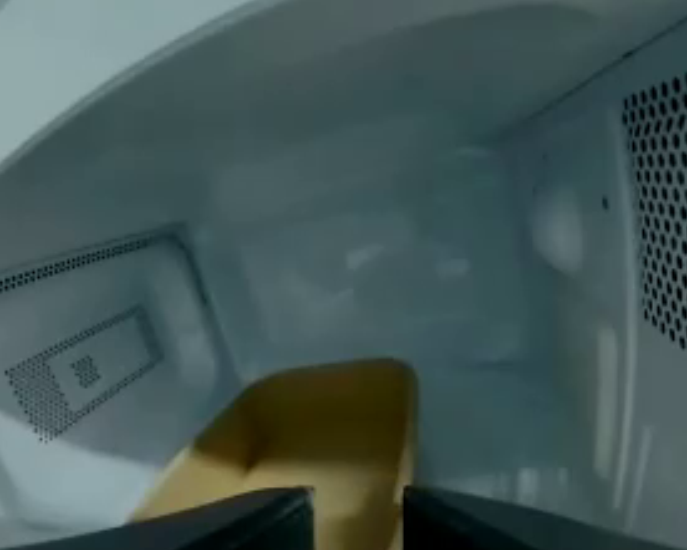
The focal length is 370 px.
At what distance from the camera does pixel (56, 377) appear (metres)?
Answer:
0.211 metres
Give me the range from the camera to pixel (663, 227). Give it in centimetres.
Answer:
6.9 centimetres
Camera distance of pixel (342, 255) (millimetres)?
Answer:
317 millimetres
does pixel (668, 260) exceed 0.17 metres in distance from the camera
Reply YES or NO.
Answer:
NO
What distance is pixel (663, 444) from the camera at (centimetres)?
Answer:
7.4 centimetres
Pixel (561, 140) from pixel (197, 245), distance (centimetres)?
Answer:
30.7 centimetres
